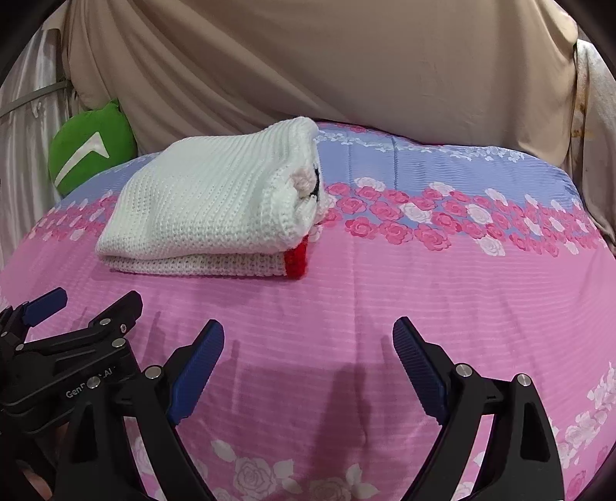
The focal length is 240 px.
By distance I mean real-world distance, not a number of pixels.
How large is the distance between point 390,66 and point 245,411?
0.537 meters

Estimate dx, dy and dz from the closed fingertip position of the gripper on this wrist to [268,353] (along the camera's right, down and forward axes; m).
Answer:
(-0.027, 0.026, 0.017)

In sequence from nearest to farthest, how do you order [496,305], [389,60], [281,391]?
1. [281,391]
2. [496,305]
3. [389,60]

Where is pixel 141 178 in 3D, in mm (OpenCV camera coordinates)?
(-176, -83, 196)

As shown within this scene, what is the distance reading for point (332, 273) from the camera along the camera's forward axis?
19.3 cm

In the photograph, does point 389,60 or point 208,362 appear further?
point 389,60

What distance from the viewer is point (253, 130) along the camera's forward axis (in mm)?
511

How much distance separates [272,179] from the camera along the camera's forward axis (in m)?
0.156

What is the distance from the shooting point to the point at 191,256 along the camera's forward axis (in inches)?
7.34

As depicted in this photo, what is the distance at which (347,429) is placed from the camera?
108 millimetres

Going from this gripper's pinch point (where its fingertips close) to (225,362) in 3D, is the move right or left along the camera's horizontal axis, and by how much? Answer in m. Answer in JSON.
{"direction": "left", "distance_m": 0.056}

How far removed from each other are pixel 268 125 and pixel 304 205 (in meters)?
0.433

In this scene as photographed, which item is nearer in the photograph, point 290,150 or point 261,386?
point 261,386

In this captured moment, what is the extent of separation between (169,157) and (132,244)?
11.5 centimetres

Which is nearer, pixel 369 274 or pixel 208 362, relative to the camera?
pixel 208 362

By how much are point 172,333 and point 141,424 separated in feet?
0.414

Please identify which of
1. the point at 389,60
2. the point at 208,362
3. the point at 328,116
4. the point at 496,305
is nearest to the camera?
the point at 208,362

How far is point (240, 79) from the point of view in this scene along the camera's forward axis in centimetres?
39.1

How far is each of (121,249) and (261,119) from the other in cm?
44.9

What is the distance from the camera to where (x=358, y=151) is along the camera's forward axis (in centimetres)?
35.2

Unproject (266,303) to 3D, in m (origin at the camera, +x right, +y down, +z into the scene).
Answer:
(-0.031, 0.034, 0.175)

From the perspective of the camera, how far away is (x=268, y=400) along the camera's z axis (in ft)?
0.405

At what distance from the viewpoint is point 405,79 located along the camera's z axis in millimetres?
341

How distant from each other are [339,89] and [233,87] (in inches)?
9.25

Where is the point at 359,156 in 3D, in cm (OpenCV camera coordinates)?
(7.7, -15.5, 33.9)

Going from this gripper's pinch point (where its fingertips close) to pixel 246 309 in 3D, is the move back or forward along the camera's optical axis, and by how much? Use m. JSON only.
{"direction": "forward", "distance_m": 0.042}

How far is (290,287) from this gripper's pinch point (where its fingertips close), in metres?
0.059
